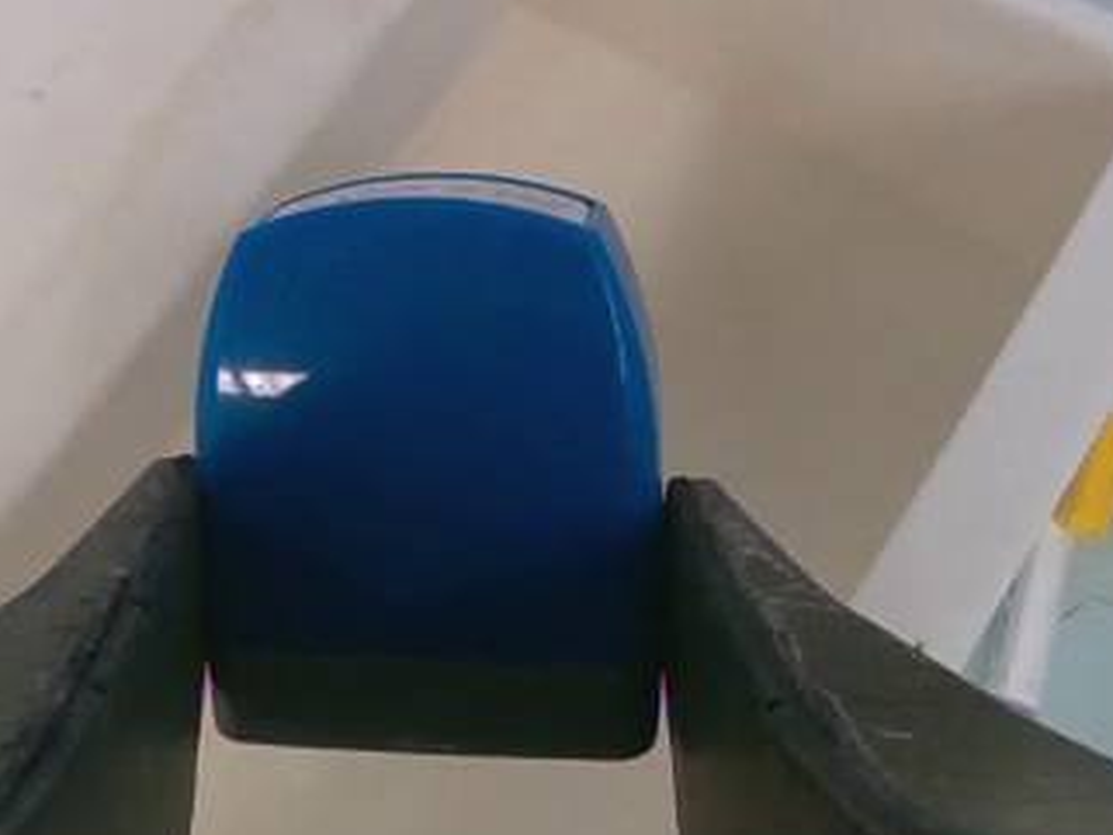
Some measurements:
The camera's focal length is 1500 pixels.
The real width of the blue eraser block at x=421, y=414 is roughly 0.04 metres.
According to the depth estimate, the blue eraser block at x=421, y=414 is 0.13 metres from the camera.
